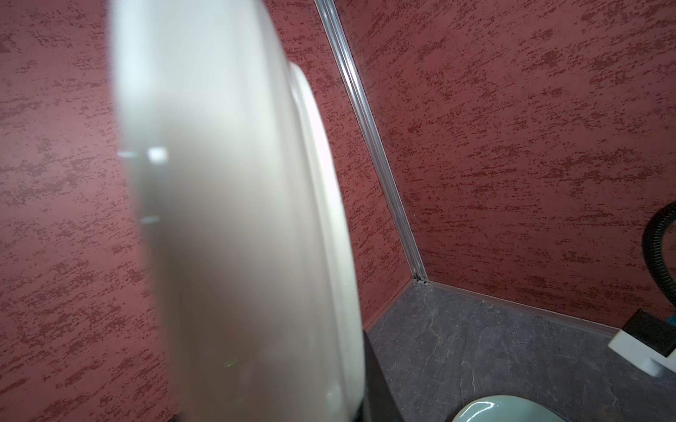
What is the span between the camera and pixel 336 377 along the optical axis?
63 mm

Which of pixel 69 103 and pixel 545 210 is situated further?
pixel 545 210

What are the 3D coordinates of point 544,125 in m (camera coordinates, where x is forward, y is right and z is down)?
(0.432, 0.380, -0.144)

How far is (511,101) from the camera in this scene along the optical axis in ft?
1.487

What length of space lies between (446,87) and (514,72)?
125 mm

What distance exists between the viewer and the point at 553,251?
1.679 feet

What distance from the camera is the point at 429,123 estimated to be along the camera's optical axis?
0.595 metres

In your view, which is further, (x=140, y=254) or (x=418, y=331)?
(x=418, y=331)

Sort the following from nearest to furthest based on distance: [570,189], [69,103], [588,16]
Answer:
[588,16] < [69,103] < [570,189]

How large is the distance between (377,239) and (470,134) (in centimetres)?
37.3

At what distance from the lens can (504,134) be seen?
48.6 centimetres

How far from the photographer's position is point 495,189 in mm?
544

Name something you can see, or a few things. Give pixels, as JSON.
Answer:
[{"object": "white plate", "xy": [219, 219]}]

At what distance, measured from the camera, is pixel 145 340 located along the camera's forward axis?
0.426 meters

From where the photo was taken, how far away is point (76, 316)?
378mm

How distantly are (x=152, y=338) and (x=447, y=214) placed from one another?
0.721m

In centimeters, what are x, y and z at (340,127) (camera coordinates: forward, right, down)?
(68.5, 1.4, -22.2)

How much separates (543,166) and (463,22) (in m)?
0.301
